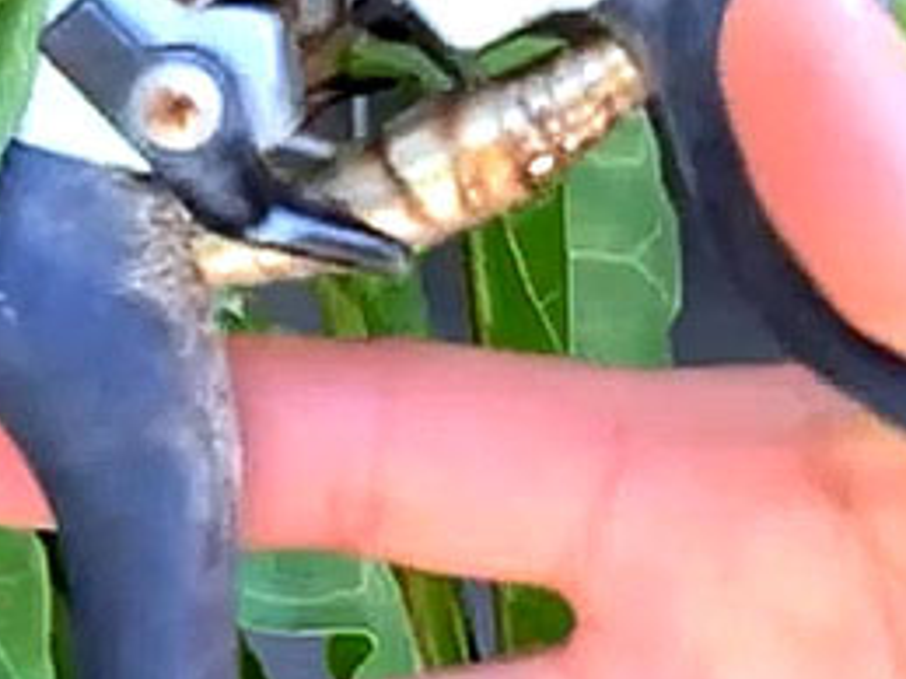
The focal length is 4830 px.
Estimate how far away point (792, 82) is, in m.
0.38
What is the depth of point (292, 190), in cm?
41.3
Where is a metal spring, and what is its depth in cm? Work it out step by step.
Position in the image: (459, 159)
Endpoints: (208, 281), (641, 71)
Apparent size = sqrt((641 - 208)^2 + (281 - 71)^2) = 481 px
Physical size: about 4.1 cm
Depth = focal length * physical size / apparent size = 4830 * 4.1 / 481 = 41.2 cm
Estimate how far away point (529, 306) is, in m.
0.52
